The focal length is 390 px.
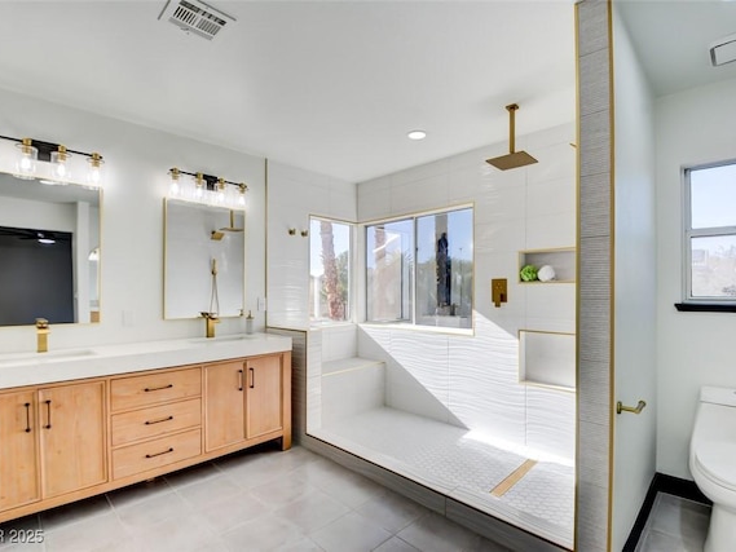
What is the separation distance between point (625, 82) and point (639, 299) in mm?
1102

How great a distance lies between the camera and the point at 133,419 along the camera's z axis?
251 centimetres

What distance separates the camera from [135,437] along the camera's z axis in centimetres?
251

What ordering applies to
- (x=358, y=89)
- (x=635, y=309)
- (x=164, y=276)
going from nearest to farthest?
(x=635, y=309) → (x=358, y=89) → (x=164, y=276)

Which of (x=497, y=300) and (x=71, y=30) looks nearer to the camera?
(x=71, y=30)

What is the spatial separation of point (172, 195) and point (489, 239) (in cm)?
272

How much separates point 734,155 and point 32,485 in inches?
176

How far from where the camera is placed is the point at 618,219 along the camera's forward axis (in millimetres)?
1620

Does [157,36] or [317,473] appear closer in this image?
[157,36]

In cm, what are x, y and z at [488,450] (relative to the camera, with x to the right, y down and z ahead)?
(100, 144, 319)

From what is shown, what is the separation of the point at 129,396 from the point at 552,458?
9.98 ft

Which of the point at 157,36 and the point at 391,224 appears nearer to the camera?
the point at 157,36

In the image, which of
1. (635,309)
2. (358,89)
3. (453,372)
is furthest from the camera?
(453,372)

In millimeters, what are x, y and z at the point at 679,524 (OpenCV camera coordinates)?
(1802, 1434, 2180)

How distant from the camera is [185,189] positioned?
3.32 meters

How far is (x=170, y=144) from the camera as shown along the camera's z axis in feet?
10.6

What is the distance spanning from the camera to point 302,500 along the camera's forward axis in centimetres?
247

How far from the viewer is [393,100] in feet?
8.66

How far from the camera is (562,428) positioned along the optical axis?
2.97m

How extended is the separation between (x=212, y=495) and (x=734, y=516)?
2861 millimetres

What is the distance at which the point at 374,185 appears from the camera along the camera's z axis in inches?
182

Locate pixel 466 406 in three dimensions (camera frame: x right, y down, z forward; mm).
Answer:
(929, 1228, 3635)

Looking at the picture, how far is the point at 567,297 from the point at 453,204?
1.39 meters
